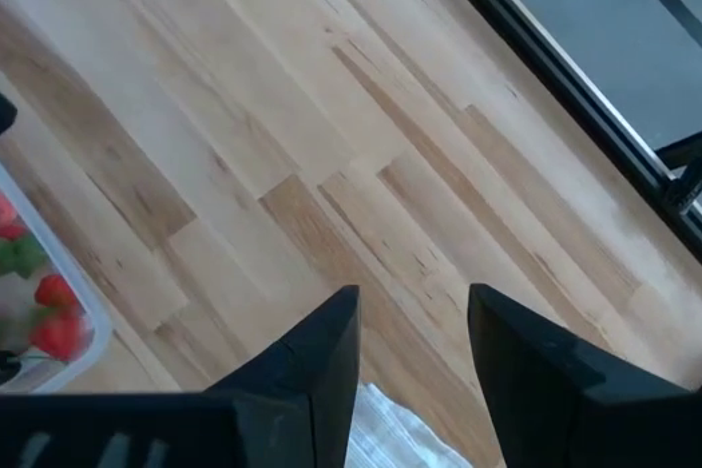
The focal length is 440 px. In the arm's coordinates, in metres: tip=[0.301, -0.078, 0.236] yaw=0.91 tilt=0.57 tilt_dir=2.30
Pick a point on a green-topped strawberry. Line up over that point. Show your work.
Green-topped strawberry: at (12, 253)
Going straight down, the gripper lands at: (357, 312)
Offset right in the image: about -0.239 m
Offset up in the image: about 0.037 m
Image right, in the arm's axes = (cos(yaw), sin(yaw)) = (cos(0.91), sin(0.91)) = (0.614, 0.790)
Image up, in the arm's axes = (-sin(yaw), cos(yaw)) = (-0.790, 0.614)
Move = offset right * image right + offset up * image up = -0.239 * (0.614, 0.790) + 0.037 * (-0.790, 0.614) = (-0.176, -0.166) m
Goal = tip + move = (0.301, -0.078) + (-0.176, -0.166) = (0.125, -0.244) m
Distance to move = sqrt((-0.176)^2 + (-0.166)^2) = 0.242 m
Lined up before moving (within 0.02 m)? 0.242 >= 0.02, so no
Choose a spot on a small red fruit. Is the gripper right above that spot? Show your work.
Small red fruit: at (54, 293)
Going straight down, the gripper lands at: (357, 312)
Offset right in the image: about -0.217 m
Offset up in the image: about 0.011 m
Image right, in the arm's axes = (cos(yaw), sin(yaw)) = (cos(0.91), sin(0.91)) = (0.614, 0.790)
Image up, in the arm's axes = (-sin(yaw), cos(yaw)) = (-0.790, 0.614)
Move = offset right * image right + offset up * image up = -0.217 * (0.614, 0.790) + 0.011 * (-0.790, 0.614) = (-0.142, -0.165) m
Goal = tip + move = (0.301, -0.078) + (-0.142, -0.165) = (0.159, -0.243) m
Distance to move = sqrt((-0.142)^2 + (-0.165)^2) = 0.218 m
Lined up (within 0.02 m)? 0.218 >= 0.02, so no
